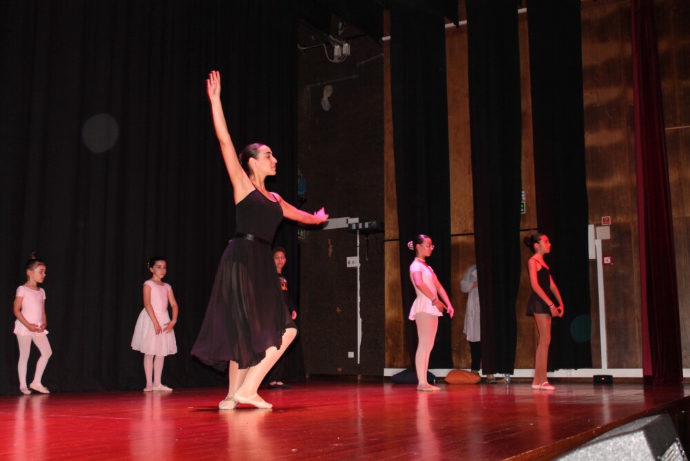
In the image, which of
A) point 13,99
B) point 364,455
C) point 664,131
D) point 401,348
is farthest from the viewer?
point 401,348

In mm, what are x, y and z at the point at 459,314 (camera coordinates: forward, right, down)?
(9906, 1606, 1174)

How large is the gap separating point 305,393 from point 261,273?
2965mm

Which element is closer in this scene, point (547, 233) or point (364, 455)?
point (364, 455)

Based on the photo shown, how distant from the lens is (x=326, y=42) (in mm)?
11672

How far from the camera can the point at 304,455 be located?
7.09 feet

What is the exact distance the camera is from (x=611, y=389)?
7.04 metres

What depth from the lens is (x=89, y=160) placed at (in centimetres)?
748

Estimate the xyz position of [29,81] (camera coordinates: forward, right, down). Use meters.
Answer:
(7.00, -3.14, -1.47)

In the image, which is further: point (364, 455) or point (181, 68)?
point (181, 68)

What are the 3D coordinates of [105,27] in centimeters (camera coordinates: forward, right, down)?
(775, -263, -222)

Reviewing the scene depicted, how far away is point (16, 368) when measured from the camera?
22.0ft

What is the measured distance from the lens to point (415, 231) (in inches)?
384

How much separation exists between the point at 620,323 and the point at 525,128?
9.53ft

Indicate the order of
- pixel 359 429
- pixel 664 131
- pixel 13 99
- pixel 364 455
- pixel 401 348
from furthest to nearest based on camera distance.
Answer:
1. pixel 401 348
2. pixel 664 131
3. pixel 13 99
4. pixel 359 429
5. pixel 364 455

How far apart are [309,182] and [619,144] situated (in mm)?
4847

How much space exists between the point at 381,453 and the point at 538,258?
16.6 ft

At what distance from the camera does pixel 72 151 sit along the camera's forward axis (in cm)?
727

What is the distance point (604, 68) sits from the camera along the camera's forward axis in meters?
9.41

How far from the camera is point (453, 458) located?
6.84 ft

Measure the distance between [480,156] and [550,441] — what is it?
716cm

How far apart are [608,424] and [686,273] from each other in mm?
6208

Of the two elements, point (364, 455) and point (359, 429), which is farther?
point (359, 429)
